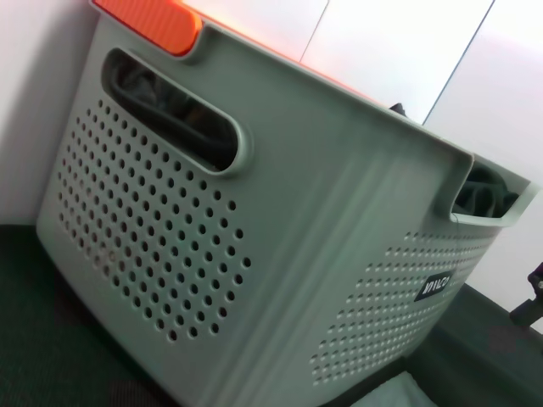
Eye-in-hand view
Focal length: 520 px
Question: Please estimate how far the spot at column 159, row 162 lies from the pale wall at column 399, row 51. A rough figure will do.
Answer: 50 cm.

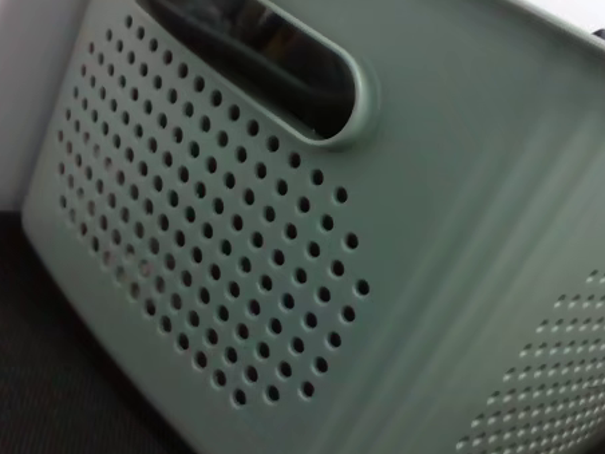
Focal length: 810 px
Question: Please estimate how far the spot at column 158, row 99 lies from the storage box at column 366, row 284. A rough figure will do.
Answer: 11 cm.

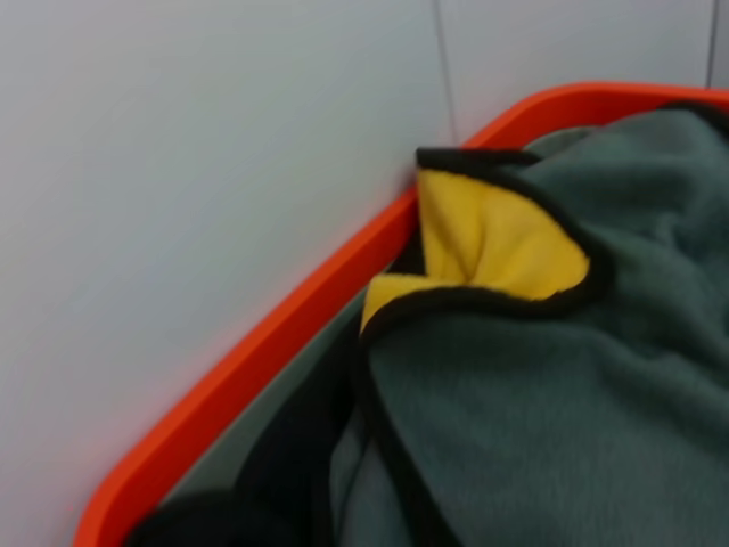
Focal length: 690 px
Question: Please estimate how far the spot at column 498, row 201 lies from the grey-teal towel at column 547, row 410. A rough figure will do.
Answer: 9 cm.

